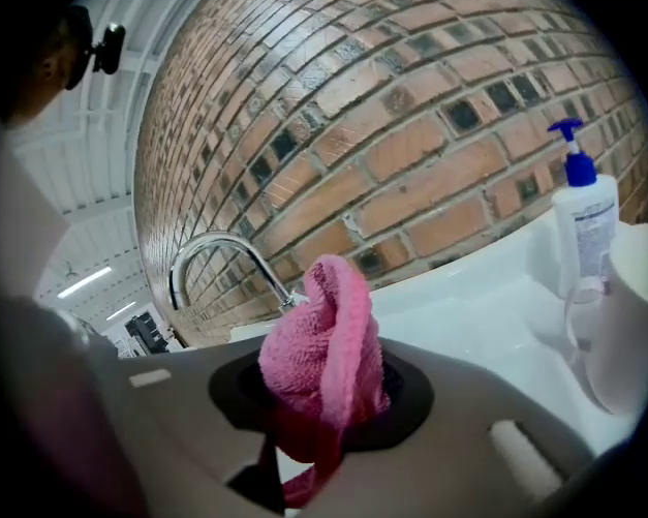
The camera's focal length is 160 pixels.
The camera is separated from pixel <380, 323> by 228 millimetres.
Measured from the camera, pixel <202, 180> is 342 millimetres away.
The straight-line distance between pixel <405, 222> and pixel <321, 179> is 140 millimetres.
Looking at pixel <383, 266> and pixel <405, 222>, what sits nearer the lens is pixel <405, 222>.
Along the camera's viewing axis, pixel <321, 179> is 224 millimetres out.
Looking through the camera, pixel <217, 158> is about 293 millimetres away.
